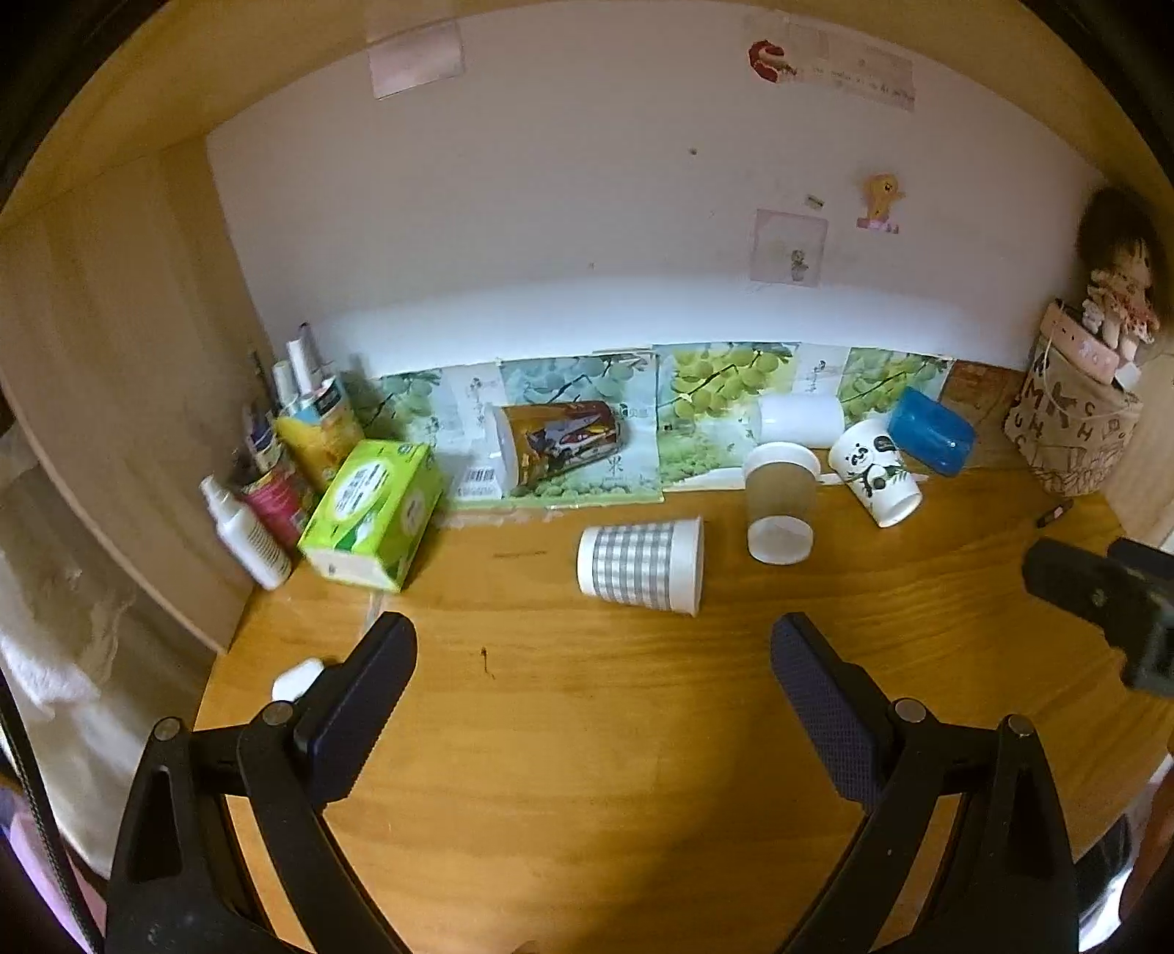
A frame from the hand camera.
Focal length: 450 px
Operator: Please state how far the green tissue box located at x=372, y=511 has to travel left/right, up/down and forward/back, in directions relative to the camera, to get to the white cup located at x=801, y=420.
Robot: 39 cm right; 9 cm up; 7 cm forward.
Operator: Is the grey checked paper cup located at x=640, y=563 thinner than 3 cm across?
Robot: Nope.
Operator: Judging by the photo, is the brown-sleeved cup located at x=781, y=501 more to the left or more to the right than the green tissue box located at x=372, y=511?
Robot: Right.
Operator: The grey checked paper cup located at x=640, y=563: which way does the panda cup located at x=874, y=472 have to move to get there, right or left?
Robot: Left.
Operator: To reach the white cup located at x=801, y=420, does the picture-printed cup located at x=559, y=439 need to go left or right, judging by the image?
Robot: Right.
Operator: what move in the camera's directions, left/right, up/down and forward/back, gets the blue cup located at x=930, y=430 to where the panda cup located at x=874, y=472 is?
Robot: 12 cm left; 5 cm down; 4 cm back.
